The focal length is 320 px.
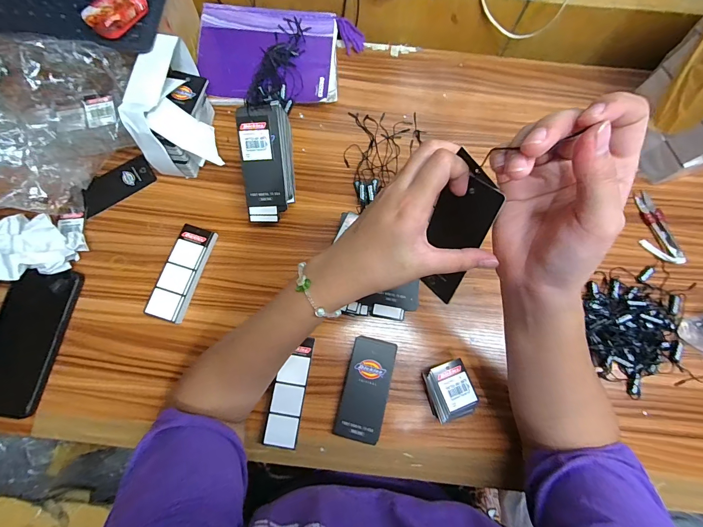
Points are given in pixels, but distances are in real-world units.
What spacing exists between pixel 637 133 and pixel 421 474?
14.74 inches

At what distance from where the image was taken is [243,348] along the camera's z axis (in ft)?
0.940

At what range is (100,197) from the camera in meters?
0.437

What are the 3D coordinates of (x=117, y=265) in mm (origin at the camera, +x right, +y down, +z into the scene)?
(-304, 3, 418)

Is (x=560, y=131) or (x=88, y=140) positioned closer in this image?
(x=560, y=131)

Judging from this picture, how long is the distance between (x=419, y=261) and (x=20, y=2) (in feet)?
1.826

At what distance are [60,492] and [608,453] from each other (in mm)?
557

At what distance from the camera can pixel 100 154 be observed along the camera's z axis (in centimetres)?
42.6

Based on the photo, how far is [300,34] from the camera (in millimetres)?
485

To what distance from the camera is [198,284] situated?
0.413 metres

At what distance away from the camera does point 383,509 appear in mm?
293

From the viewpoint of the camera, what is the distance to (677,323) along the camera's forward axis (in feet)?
1.351

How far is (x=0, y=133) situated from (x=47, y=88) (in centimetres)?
9.5

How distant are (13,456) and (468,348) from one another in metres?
0.541

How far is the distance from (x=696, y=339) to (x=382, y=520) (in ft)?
1.472

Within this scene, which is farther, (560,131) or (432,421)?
(432,421)

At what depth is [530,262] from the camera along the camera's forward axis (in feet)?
0.678

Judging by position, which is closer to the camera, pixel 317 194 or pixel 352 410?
pixel 352 410

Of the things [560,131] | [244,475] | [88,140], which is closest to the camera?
[560,131]

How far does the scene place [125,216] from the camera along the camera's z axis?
1.418ft

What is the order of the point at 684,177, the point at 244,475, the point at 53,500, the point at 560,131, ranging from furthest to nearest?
the point at 684,177 > the point at 53,500 > the point at 244,475 > the point at 560,131

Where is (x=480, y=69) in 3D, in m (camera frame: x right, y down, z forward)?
(0.206, -0.309, 0.513)

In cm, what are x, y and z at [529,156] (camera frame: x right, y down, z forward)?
(9.1, -5.5, 16.5)
